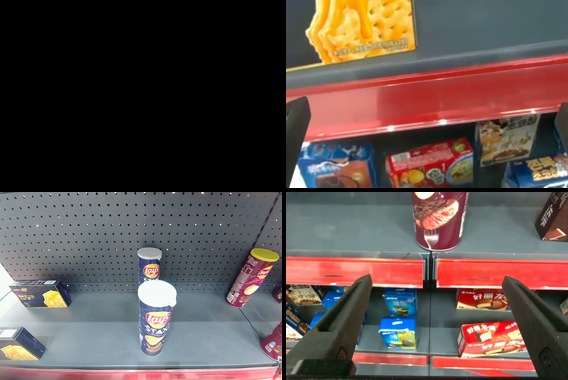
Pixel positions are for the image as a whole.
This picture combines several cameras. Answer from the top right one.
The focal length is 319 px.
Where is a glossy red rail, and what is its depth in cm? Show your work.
Location: (466, 96)
Endpoints: (406, 76), (412, 128)
Span in pixels = √((412 − 406)² + (128 − 76)²) = 52 px
True span ≈ 3.9 cm
Distance = focal length × true span / span in pixels = 319 × 3.9 / 52 = 23.9 cm
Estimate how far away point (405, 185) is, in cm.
54.6
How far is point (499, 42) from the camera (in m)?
0.230
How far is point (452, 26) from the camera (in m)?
0.246
